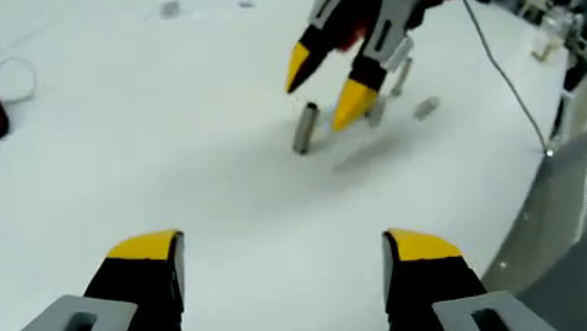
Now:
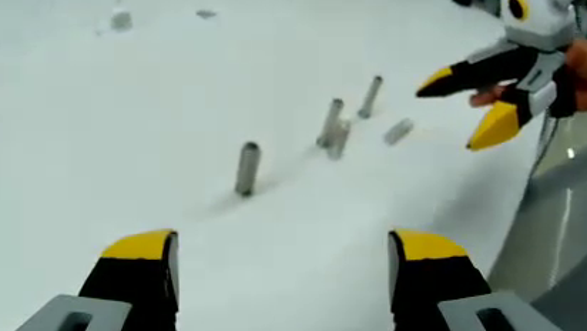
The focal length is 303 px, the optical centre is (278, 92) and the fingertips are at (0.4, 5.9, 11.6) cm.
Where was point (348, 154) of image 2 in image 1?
[382, 127]
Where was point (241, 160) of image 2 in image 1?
[299, 124]
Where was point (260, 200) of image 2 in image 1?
[311, 161]
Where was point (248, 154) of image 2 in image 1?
[308, 117]
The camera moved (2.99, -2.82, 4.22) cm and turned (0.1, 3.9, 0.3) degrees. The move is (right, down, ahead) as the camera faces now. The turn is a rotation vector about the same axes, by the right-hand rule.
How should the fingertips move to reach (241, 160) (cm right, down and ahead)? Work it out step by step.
Same point in image 1: (299, 124)
Lens distortion: small
With the camera's turn undone = (299, 124) rotated by (-0.1, -3.9, -0.3) degrees = (279, 124)
Shift in x = 279 - 241 = 38 px
Pixels from centre = 279 - 278 = 1 px
Depth = (focal length * move right - pixels from centre * move ahead) / shift = (303 * 2.99 - 1 * 4.22) / 38 = (905.97 - 4.22) / 38 = 901.75 / 38 = 23.7 cm
Right of the camera = (x - centre x) * depth / focal length = (241 - 278) * 23.7 / 303 = -2.9 cm
Down from the camera = (y - centre y) * depth / focal length = (160 - 92) * 23.7 / 303 = 5.3 cm
Offset = (right, down, depth) - fingertips = (-2.9, 5.3, 23.7) - (0.4, 5.9, 11.6) = (-3.3, -0.6, 12.1) cm
Between the fingers? no
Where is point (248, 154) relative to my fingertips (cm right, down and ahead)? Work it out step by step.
Same point in image 1: (308, 117)
Lens distortion: small
With the camera's turn undone = (308, 117) rotated by (-0.1, -3.9, -0.3) degrees = (287, 117)
Shift in x = 287 - 248 = 39 px
Pixels from centre = 287 - 278 = 9 px
Depth = (focal length * move right - pixels from centre * move ahead) / shift = (303 * 2.99 - 9 * 4.22) / 39 = (905.97 - 37.98) / 39 = 867.99 / 39 = 22.3 cm
Right of the camera = (x - centre x) * depth / focal length = (248 - 278) * 22.3 / 303 = -2.2 cm
Down from the camera = (y - centre y) * depth / focal length = (154 - 92) * 22.3 / 303 = 4.6 cm
Offset = (right, down, depth) - fingertips = (-2.2, 4.6, 22.3) - (0.4, 5.9, 11.6) = (-2.6, -1.3, 10.7) cm
Between the fingers? no
